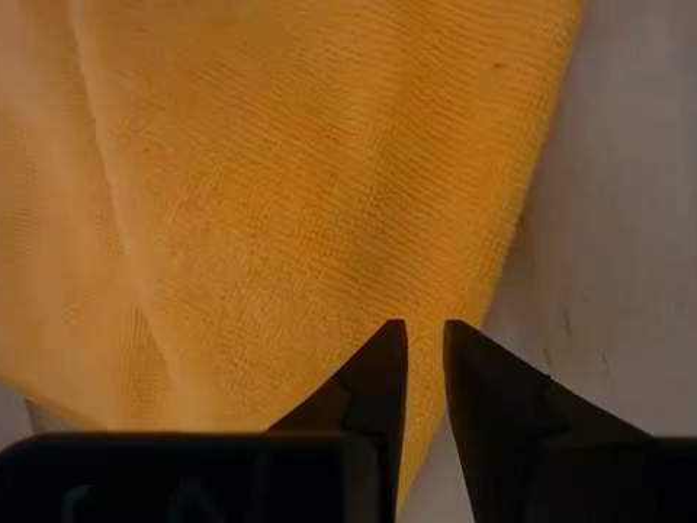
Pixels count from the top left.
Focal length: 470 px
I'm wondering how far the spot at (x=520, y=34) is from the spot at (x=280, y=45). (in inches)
2.7 inches
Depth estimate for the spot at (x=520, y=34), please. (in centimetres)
12.3 centimetres
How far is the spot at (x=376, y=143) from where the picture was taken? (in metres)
0.136 metres
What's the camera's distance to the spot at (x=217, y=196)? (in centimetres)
15.3 centimetres
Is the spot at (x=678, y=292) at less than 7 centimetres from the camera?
No
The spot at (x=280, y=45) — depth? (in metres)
0.143 metres
